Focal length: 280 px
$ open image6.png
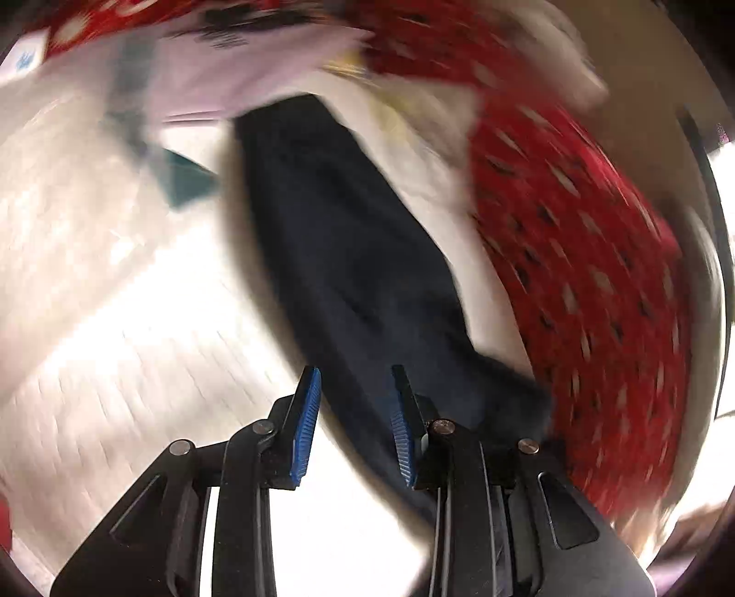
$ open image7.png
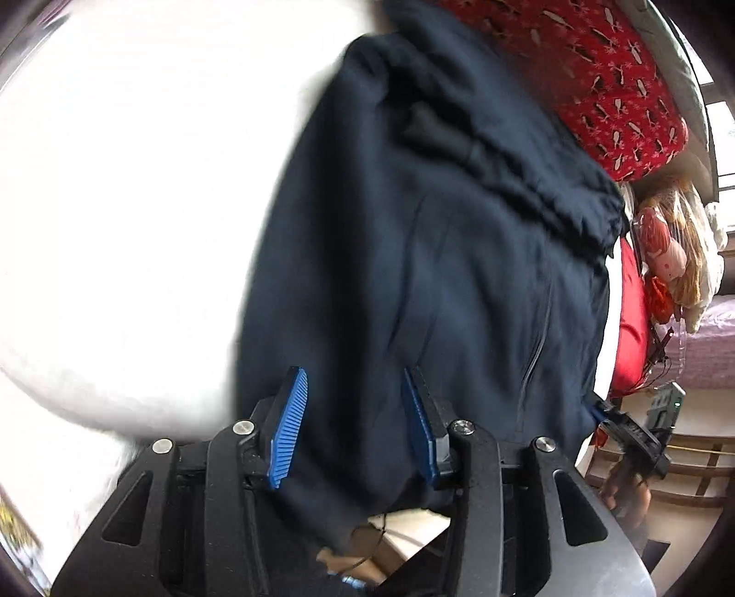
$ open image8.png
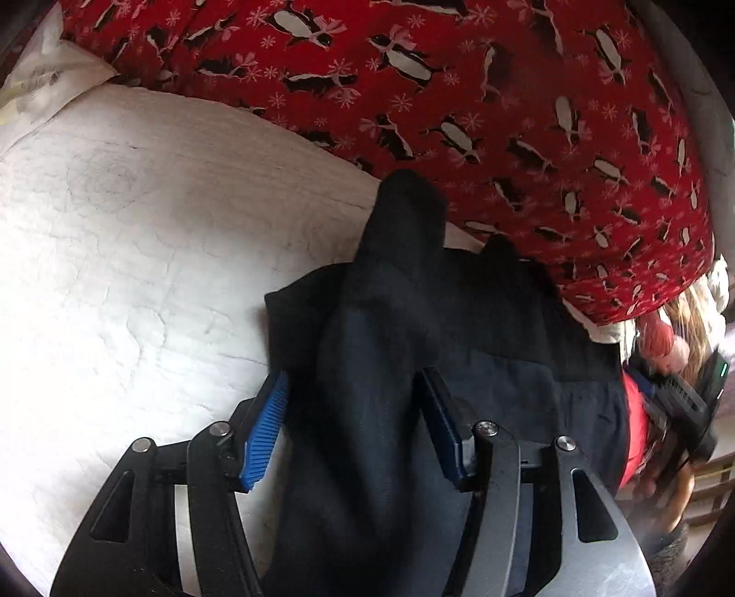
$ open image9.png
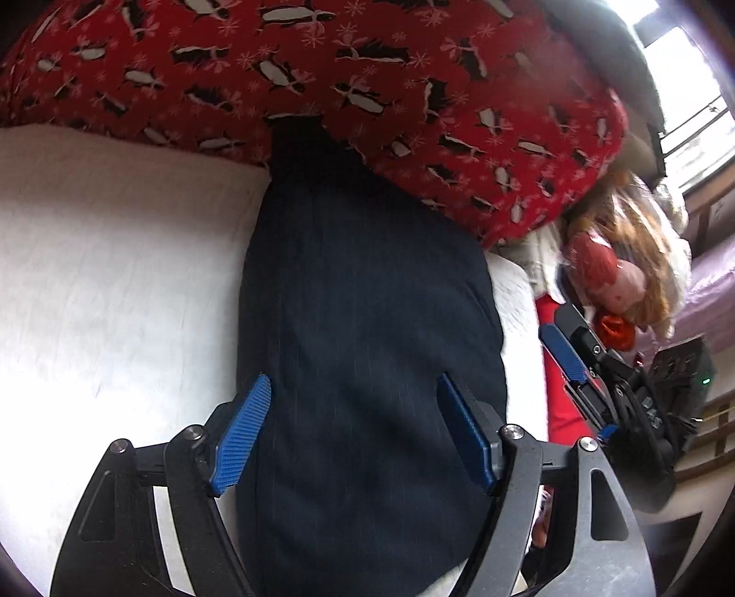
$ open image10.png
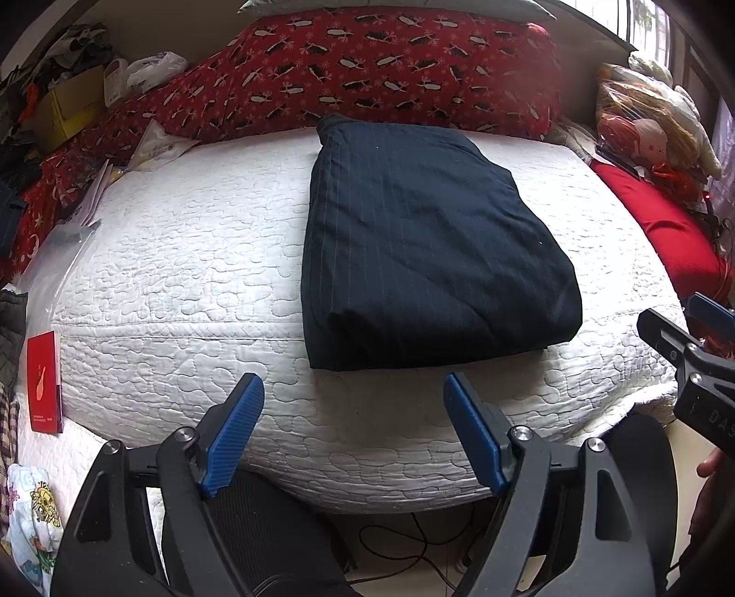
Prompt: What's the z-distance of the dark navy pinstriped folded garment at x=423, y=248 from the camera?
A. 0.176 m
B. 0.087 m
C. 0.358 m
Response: A. 0.176 m

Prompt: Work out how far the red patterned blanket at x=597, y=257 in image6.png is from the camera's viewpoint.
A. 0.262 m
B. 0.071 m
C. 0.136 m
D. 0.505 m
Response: A. 0.262 m

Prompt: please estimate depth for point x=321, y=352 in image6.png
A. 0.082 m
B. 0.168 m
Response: B. 0.168 m

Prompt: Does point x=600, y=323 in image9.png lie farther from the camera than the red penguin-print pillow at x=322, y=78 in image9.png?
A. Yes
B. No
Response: A. Yes

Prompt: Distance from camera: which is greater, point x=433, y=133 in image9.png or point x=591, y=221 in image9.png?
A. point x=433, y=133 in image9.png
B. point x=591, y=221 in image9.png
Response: B. point x=591, y=221 in image9.png

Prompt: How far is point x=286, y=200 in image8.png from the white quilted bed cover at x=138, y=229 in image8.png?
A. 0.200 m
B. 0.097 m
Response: B. 0.097 m

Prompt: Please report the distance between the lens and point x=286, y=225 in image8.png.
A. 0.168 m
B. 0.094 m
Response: A. 0.168 m

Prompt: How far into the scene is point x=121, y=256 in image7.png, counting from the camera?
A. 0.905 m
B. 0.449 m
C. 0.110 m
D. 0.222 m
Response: C. 0.110 m

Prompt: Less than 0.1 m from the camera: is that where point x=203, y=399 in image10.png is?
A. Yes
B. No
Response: B. No

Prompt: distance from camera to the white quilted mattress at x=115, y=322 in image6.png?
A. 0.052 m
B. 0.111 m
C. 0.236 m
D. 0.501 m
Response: B. 0.111 m

